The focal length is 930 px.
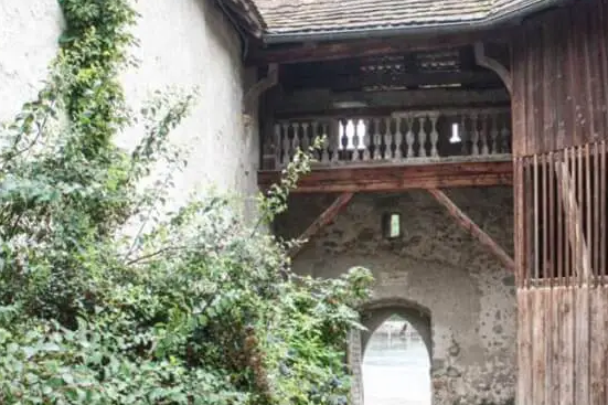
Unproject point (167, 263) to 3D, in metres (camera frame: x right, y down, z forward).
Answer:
(-0.76, 0.34, 5.26)

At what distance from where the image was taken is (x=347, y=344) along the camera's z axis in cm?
1341

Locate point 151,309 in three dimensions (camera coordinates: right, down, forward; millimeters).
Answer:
(-808, 572, 5066)

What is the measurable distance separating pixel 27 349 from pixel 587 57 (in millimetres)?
7658

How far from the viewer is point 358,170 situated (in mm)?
12510

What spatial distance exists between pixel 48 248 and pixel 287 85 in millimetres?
9511

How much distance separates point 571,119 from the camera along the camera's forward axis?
10.1m

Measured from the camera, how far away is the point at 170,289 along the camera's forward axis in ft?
16.9

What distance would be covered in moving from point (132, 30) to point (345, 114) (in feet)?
16.0

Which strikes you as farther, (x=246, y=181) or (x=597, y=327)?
(x=246, y=181)

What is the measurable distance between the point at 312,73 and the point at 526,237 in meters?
4.60

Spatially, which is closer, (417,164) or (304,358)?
(304,358)

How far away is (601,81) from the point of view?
381 inches

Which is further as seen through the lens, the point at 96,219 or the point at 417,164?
the point at 417,164

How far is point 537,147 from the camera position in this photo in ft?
34.5

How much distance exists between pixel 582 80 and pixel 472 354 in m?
5.03

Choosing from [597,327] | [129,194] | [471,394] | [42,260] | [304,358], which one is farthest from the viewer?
[471,394]

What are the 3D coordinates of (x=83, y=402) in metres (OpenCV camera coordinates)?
(-0.88, 0.80, 3.81)

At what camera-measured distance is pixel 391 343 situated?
130 feet

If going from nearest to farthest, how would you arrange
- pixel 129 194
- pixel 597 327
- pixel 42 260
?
pixel 42 260, pixel 129 194, pixel 597 327

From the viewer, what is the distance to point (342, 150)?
43.0ft

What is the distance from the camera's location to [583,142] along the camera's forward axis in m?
9.86

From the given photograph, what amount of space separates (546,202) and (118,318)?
6696mm
